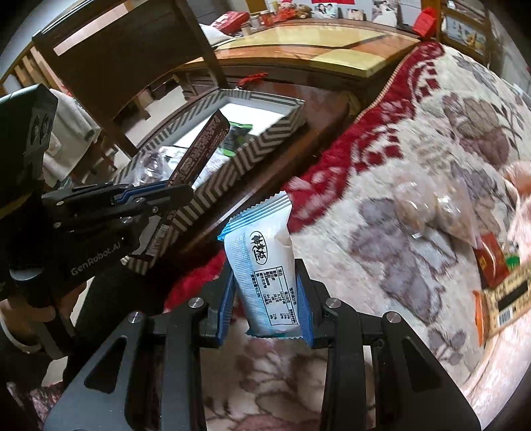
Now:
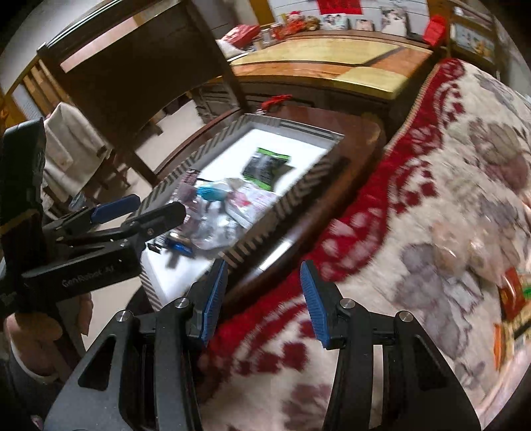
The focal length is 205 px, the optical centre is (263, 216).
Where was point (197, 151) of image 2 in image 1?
[174, 123]
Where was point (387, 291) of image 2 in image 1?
[342, 240]
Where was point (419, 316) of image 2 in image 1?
[380, 268]
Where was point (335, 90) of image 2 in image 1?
[312, 69]
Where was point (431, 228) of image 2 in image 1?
[393, 184]
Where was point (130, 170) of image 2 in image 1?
[117, 153]
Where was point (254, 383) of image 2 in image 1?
hidden
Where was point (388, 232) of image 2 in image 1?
[347, 187]
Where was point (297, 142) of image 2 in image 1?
[265, 112]
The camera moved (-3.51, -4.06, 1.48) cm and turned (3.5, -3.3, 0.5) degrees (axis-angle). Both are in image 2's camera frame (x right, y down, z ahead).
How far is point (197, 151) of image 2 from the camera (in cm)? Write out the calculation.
Same point in image 1: (174, 123)
Lens distortion: too large to triangulate
Estimated depth ≈ 36.0 cm
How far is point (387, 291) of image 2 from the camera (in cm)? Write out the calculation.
Same point in image 1: (342, 240)
Lens distortion: too large to triangulate
Estimated depth ≈ 16.7 cm
